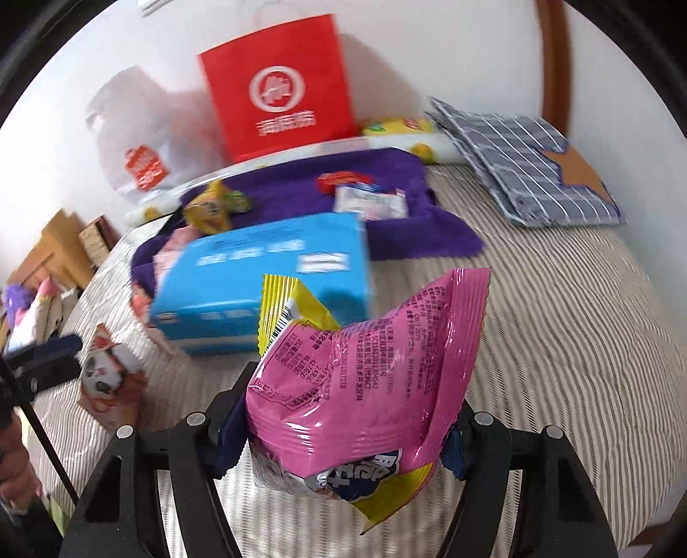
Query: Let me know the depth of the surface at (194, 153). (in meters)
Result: ~0.370 m.
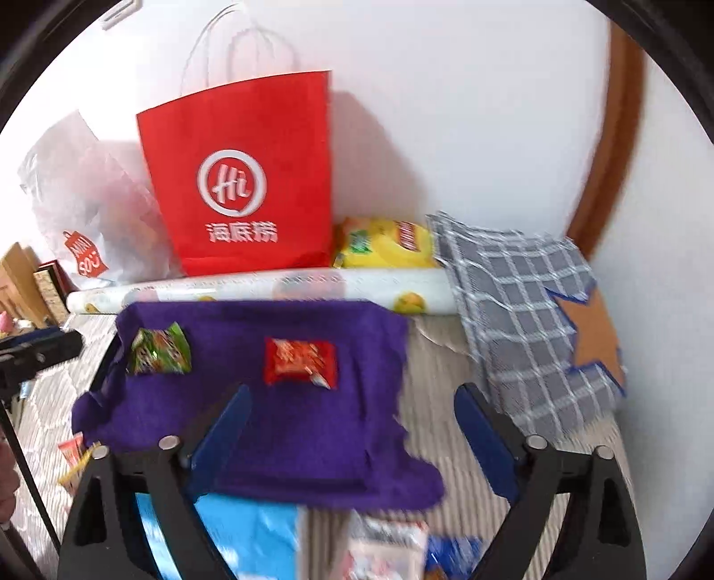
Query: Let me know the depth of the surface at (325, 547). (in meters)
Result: ~0.158 m.
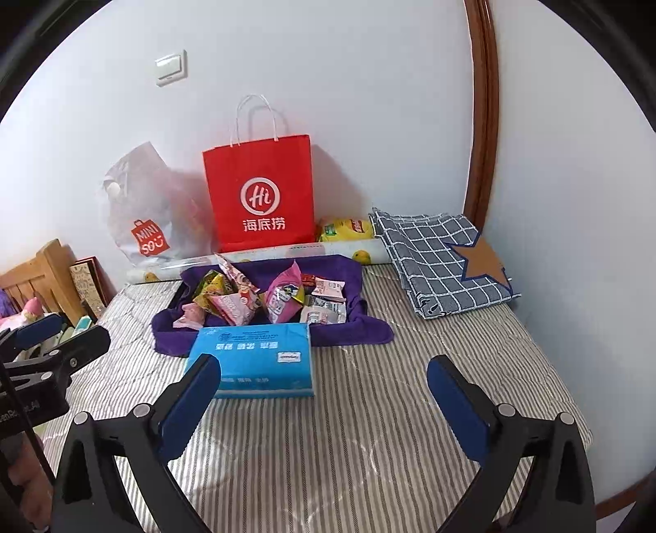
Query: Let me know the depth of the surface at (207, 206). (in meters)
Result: ~0.591 m.
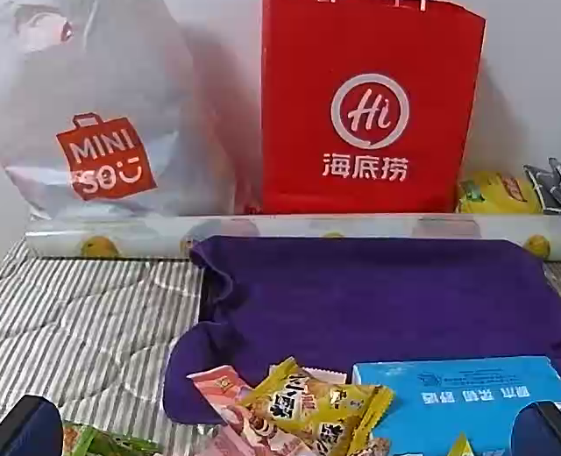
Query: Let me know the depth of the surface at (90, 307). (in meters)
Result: ~0.489 m.
